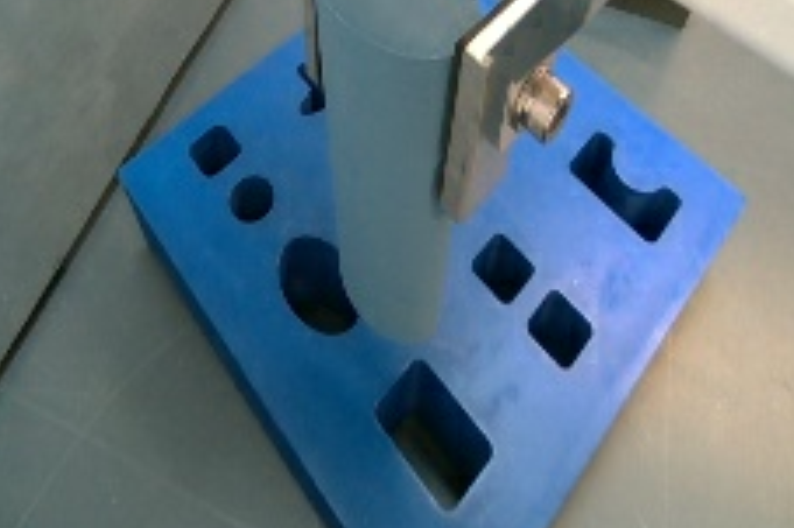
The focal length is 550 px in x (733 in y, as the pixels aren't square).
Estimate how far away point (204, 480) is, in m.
0.26
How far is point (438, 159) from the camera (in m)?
0.13
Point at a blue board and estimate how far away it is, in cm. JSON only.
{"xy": [442, 463], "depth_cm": 26.5}
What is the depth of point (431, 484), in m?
0.26
